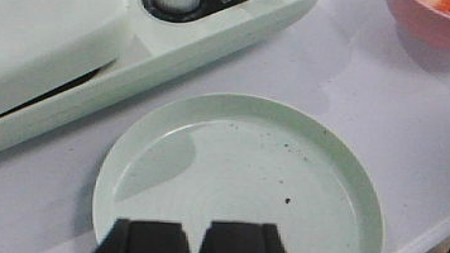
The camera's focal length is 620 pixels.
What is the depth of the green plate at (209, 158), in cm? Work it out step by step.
True size: about 18.4 cm
Opposite edges: (114, 144), (382, 240)
Apparent size = sqrt((382 - 114)^2 + (240 - 144)^2) = 285 px
Depth = focal length * true size / apparent size = 620 * 18.4 / 285 = 40.0 cm
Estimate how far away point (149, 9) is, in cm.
44.1
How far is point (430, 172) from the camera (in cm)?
45.0
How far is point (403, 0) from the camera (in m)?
0.49
